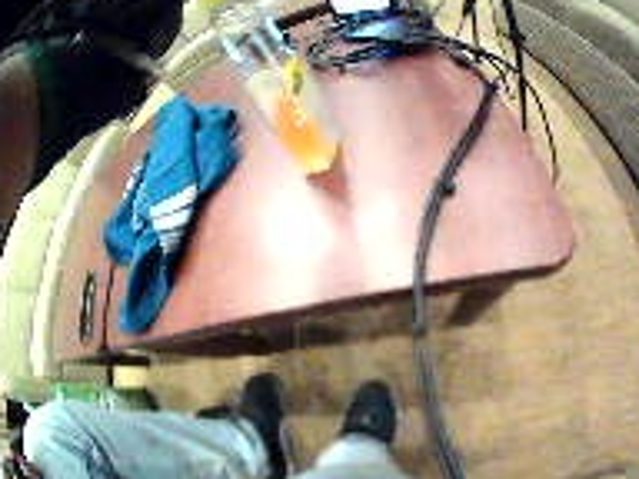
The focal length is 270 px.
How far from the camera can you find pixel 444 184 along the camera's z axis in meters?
0.22

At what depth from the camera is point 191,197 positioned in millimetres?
351

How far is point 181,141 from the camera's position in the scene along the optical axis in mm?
403

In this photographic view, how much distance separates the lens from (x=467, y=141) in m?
0.23
